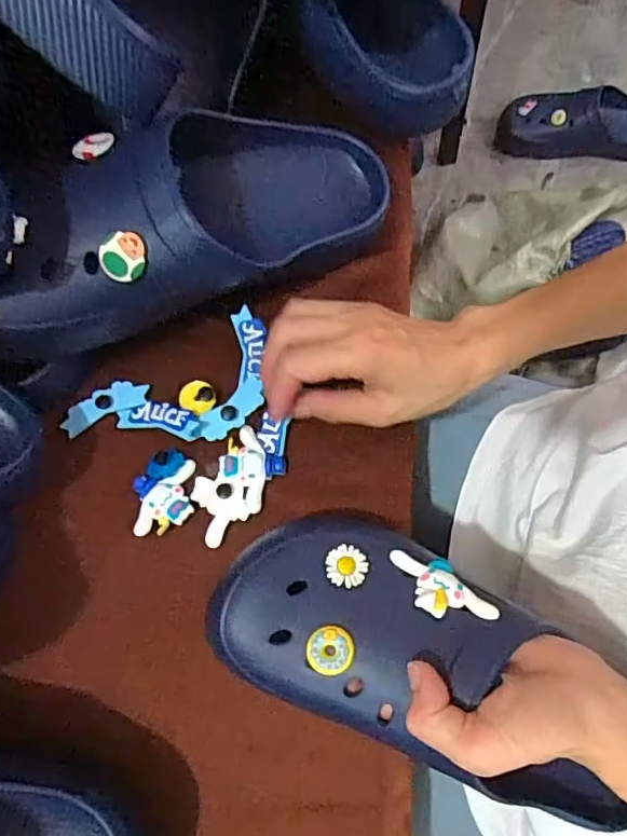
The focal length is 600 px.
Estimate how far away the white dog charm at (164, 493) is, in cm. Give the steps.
Endpoints: (160, 452), (160, 536)
Physical size ~ 5.6 cm
Size in pixels = 536 - 452 = 84 px
Distance from the camera = focal length * physical size / size in pixels = 600 * 5.6 / 84 = 40.0 cm
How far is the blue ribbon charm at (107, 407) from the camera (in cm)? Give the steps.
Endpoints: (60, 426), (148, 385)
Physical size ~ 6.8 cm
Size in pixels = sqrt((148 - 60)**2 + (426 - 385)**2) = 97 px
Distance from the camera = focal length * physical size / size in pixels = 600 * 6.8 / 97 = 42.1 cm
